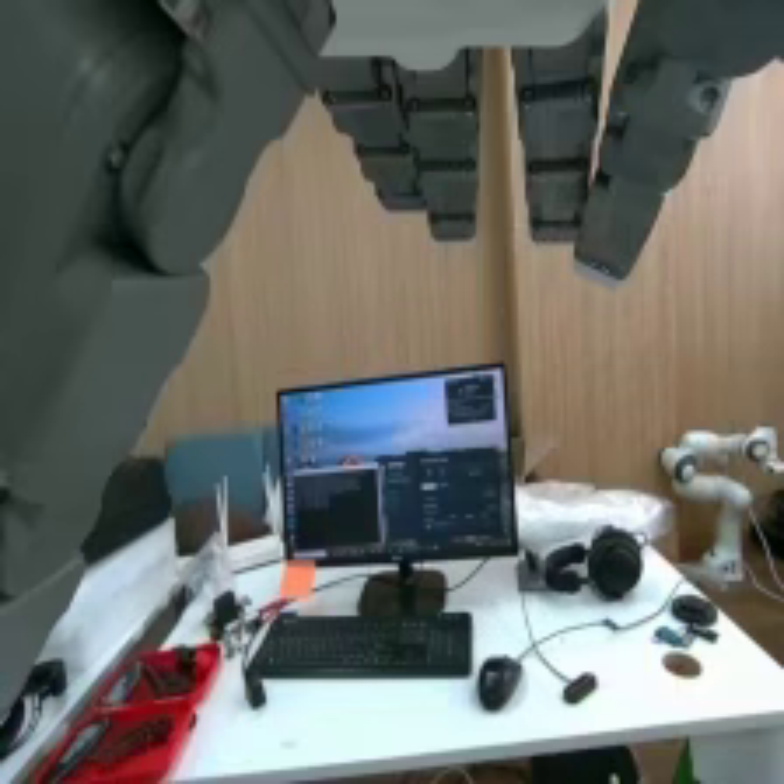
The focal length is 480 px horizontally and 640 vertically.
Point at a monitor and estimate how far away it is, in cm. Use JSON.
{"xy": [397, 477], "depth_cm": 110.0}
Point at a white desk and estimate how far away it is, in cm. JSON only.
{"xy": [369, 722], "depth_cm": 80.0}
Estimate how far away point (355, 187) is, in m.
2.734
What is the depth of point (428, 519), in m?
1.084
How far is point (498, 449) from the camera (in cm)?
106.0
